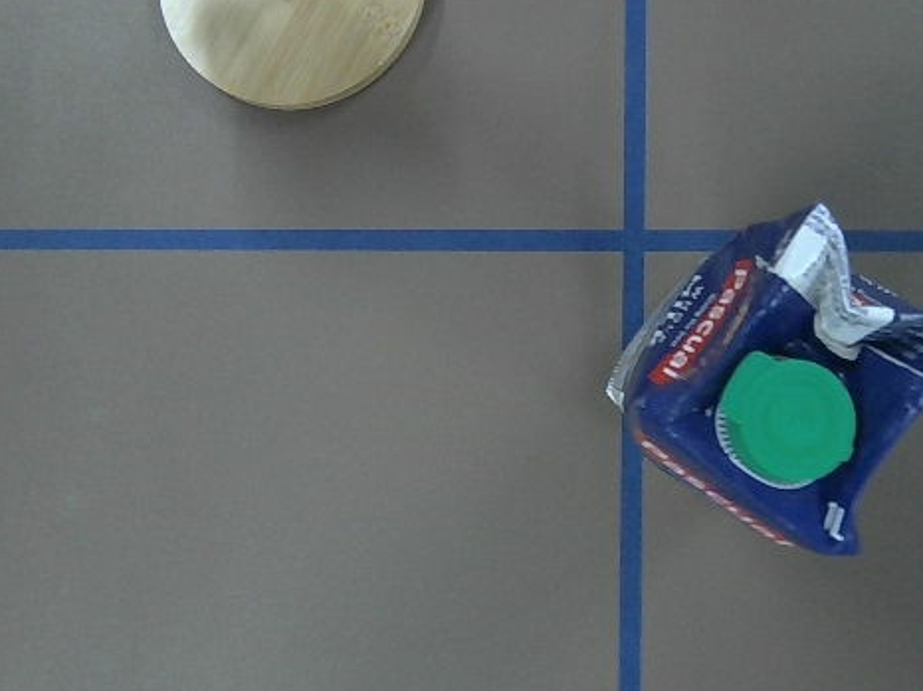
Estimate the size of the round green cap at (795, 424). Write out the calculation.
Actual size ≈ 3.6 cm
Edges: (717, 410), (855, 435)
Size in pixels = √((855 - 717)² + (435 - 410)²) = 140 px
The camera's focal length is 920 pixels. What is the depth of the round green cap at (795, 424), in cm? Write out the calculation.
Depth = focal length × actual size / size in pixels = 920 × 3.6 / 140 = 23.7 cm
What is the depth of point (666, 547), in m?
0.418
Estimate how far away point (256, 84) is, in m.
0.427
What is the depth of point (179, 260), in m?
0.436
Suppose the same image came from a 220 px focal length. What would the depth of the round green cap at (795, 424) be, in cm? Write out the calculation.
Depth = focal length × actual size / size in pixels = 220 × 3.6 / 140 = 5.7 cm
